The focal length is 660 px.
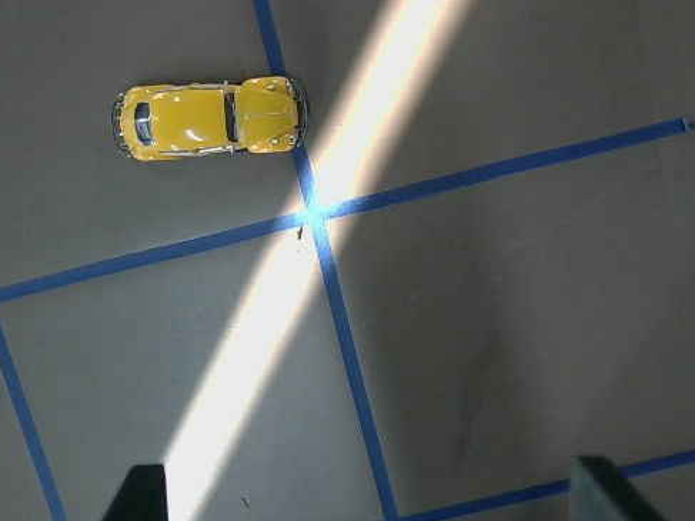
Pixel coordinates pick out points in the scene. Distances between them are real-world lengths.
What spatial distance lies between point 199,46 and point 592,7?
25.9cm

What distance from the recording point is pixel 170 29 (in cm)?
42.7

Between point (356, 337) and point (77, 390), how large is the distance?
20.6cm

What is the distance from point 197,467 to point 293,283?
158mm

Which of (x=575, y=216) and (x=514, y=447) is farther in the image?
(x=514, y=447)

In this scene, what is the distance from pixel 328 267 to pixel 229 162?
3.96 inches

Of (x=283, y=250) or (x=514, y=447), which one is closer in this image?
(x=283, y=250)

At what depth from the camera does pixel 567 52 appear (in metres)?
0.438

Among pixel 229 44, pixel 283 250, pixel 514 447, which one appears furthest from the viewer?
pixel 514 447

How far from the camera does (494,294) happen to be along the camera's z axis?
0.471 metres

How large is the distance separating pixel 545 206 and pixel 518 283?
0.057 meters

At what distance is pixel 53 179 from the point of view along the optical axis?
0.443 m

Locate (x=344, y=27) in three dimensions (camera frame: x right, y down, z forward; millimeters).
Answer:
(-2, -153, 430)

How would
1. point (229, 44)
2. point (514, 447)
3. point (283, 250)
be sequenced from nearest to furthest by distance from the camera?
point (229, 44), point (283, 250), point (514, 447)

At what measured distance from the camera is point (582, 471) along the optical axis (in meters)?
0.143

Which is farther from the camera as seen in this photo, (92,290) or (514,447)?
(514,447)

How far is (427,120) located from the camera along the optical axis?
0.444m

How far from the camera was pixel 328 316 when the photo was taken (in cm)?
47.0

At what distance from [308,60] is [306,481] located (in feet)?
0.996

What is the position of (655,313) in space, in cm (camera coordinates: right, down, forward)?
(21.6, 3.7, 47.7)

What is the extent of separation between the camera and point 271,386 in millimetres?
479

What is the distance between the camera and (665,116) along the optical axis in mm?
448

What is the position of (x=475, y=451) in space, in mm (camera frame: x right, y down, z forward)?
(94, 140, 495)
